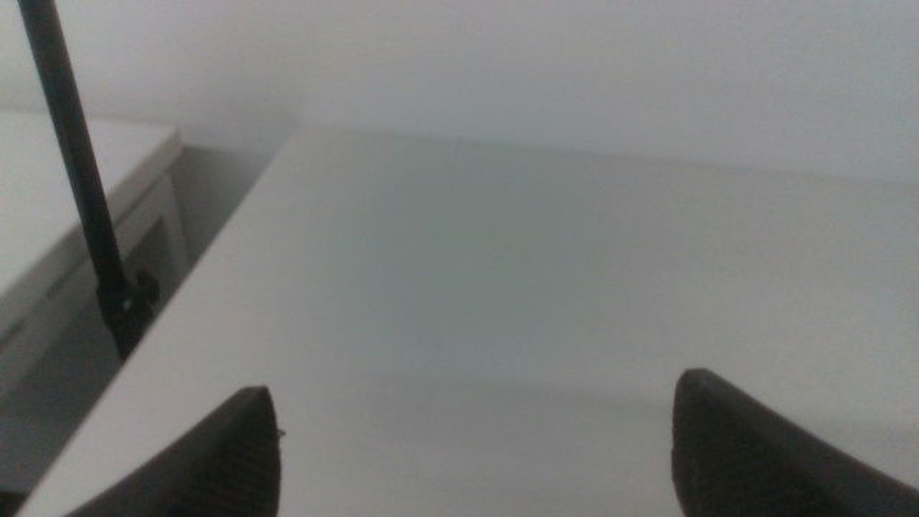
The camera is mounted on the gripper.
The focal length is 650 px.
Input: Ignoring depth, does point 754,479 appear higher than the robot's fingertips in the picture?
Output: no
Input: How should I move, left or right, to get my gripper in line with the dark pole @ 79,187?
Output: left
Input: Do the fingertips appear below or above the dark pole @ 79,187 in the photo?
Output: below
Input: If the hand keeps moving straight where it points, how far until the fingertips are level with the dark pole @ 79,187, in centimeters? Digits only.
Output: 34.1
